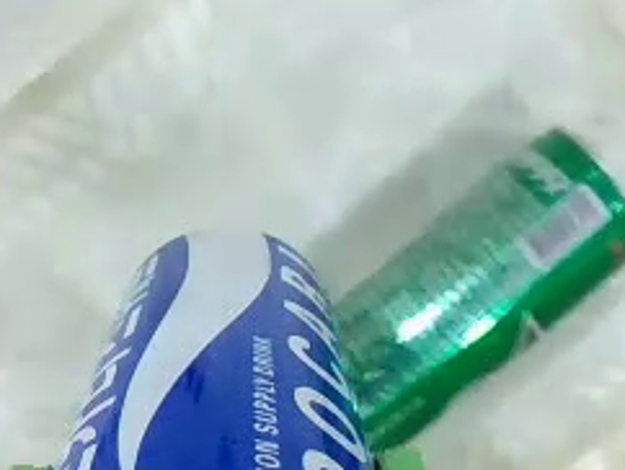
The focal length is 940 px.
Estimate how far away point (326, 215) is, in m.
0.329
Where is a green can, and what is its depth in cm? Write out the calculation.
Position in the image: (538, 236)
Endpoints: (425, 233), (522, 350)
Span in the image = √((522 − 425)² + (350 − 233)²) = 152 px
Real span ≈ 4.9 cm
Distance from the camera = focal length × real span ÷ span in the image = 940 × 4.9 ÷ 152 = 30.3 cm
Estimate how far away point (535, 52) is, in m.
0.316
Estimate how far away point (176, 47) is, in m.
0.319
